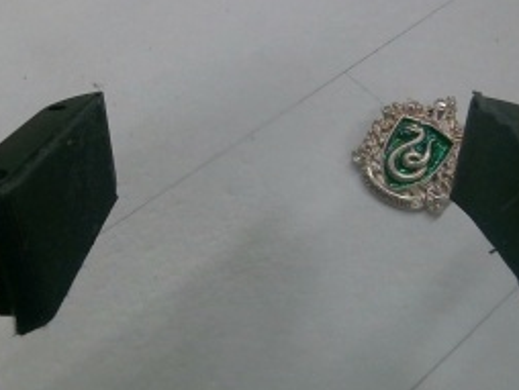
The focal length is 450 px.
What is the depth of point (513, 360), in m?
0.12
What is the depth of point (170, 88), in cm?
17.9
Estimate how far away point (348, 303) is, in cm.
13.0
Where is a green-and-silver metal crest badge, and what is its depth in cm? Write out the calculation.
Position in the image: (403, 156)
Edge pixels: (396, 204), (416, 102)
Apparent size = sqrt((416 - 396)^2 + (204 - 102)^2) = 104 px
Actual size: about 3.5 cm
Distance = focal length * actual size / apparent size = 450 * 3.5 / 104 = 15.1 cm
